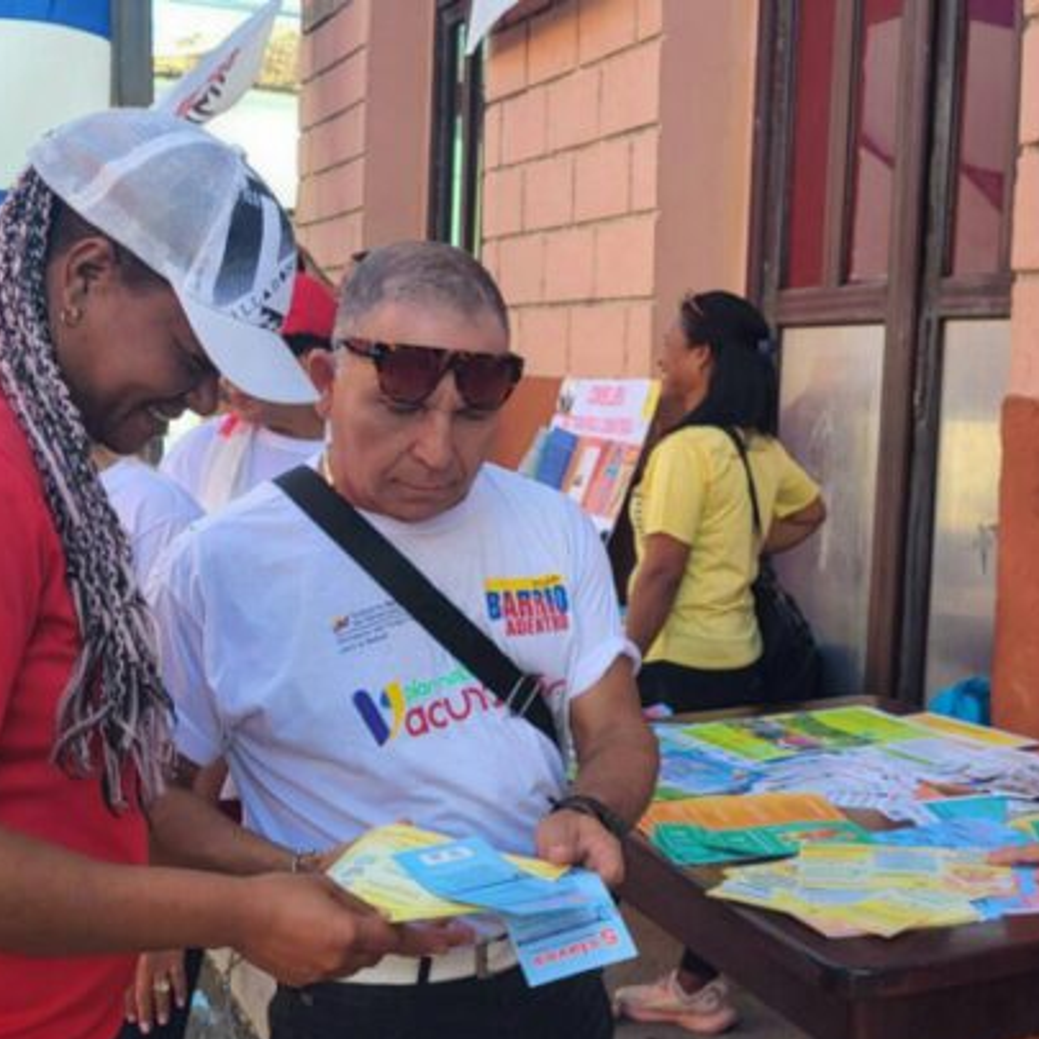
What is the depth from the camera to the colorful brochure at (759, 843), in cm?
237.9
